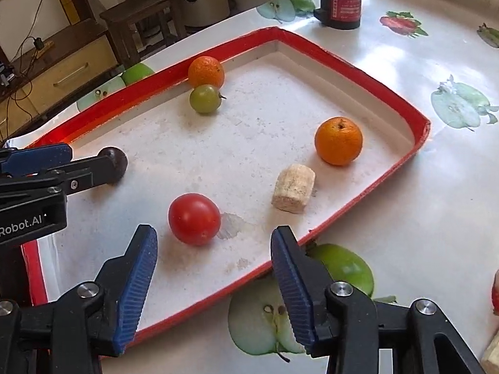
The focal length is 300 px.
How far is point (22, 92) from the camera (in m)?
1.41
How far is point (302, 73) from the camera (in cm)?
28.8
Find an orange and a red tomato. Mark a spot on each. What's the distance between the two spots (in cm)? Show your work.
Orange: pixel (338, 137), depth ≈ 19.3 cm
Red tomato: pixel (194, 216), depth ≈ 17.2 cm
Offset in the image plane ≈ 10.8 cm
Depth offset = 19.3 - 17.2 = 2.1 cm
Straight-line distance = √(offset in the image plane² + depth offset²) = √(10.8² + 2.1²) = 11.0 cm
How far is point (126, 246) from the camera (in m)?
0.19
